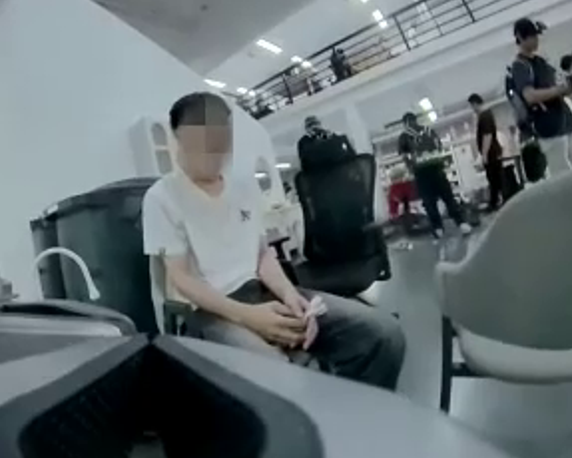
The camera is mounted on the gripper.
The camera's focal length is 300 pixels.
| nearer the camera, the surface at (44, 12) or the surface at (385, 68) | The surface at (44, 12). |
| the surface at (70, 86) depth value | 1.9 m. |
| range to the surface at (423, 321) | 2.0 m. |
